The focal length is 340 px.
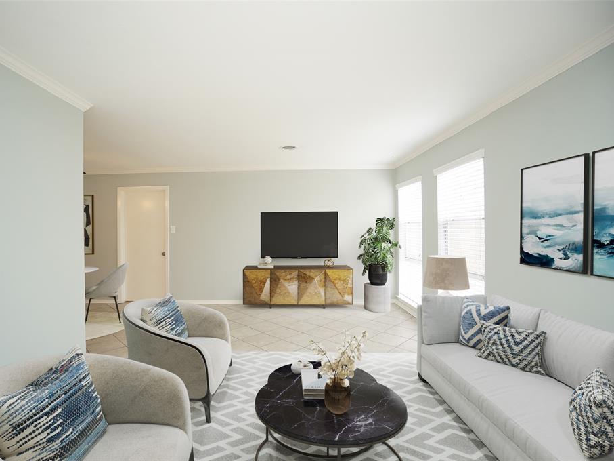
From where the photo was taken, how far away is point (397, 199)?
620 cm

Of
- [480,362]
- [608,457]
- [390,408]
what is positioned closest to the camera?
[608,457]

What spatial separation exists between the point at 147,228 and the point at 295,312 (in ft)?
10.8

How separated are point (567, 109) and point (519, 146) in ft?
1.63

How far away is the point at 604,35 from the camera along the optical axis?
213cm

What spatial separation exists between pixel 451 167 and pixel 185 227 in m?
4.56

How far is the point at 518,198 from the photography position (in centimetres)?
295

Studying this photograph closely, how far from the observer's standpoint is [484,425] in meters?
2.04

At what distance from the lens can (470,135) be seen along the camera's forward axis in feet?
12.2

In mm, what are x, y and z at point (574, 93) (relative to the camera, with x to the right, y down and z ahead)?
(1801, -921, 2402)

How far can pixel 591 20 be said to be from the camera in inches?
78.7

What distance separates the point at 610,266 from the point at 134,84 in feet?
11.5

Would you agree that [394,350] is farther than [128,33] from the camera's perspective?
Yes

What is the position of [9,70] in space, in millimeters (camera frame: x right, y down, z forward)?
(-2050, -1101, 2266)

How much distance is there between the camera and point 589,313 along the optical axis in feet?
7.55

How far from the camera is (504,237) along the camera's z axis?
3.16 metres

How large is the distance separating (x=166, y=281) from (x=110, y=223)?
1.54m

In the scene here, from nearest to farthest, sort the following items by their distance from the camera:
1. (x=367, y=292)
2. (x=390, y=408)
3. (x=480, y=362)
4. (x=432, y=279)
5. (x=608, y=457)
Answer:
(x=608, y=457) → (x=390, y=408) → (x=480, y=362) → (x=432, y=279) → (x=367, y=292)

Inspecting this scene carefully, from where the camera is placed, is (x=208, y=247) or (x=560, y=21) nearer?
(x=560, y=21)

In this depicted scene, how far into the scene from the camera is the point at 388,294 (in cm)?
568

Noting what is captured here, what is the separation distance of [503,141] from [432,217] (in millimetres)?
1664

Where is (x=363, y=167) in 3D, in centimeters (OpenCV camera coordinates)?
(101, -115, 627)

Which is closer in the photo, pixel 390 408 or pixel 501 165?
pixel 390 408
